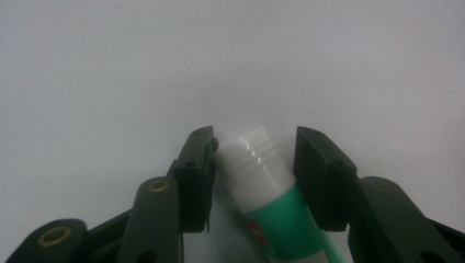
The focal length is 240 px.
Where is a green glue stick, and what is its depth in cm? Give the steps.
Position in the image: (256, 172)
Endpoints: (249, 223), (300, 194)
Size in the image = sqrt((300 - 249)^2 + (223 - 194)^2) = 59 px
Physical size ≈ 1.9 cm
Distance from the camera = focal length * physical size / size in the image = 240 * 1.9 / 59 = 7.7 cm
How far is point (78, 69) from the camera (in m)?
0.115
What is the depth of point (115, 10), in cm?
12.0
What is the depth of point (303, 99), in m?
0.118
